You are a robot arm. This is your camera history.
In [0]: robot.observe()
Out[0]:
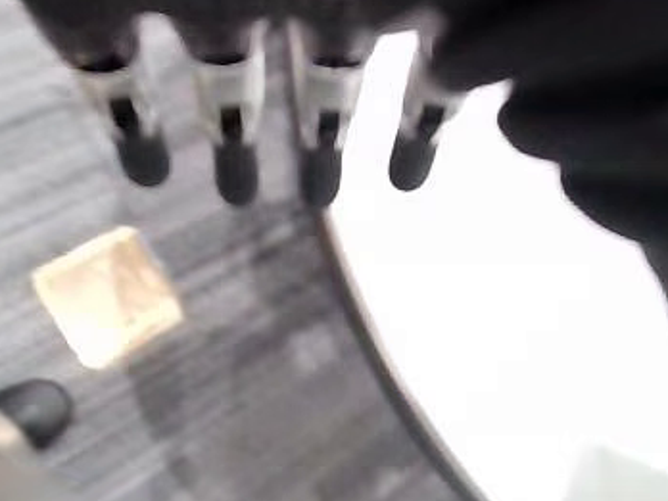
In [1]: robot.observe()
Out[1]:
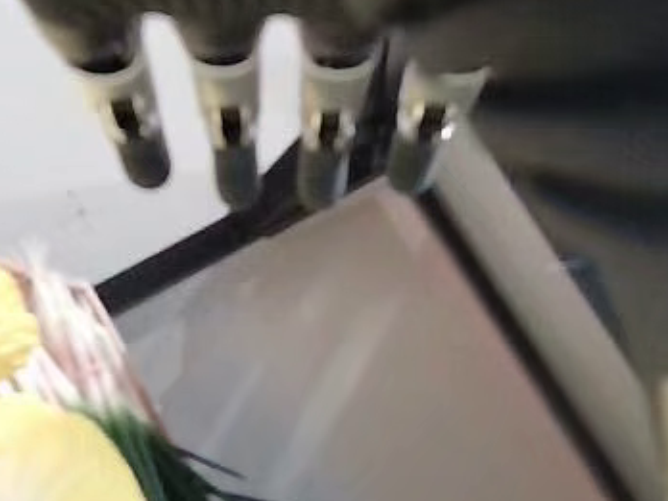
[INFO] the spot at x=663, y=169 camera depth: 7.0 cm.
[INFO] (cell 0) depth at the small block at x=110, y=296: 56.5 cm.
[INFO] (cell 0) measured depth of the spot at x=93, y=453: 52.3 cm.
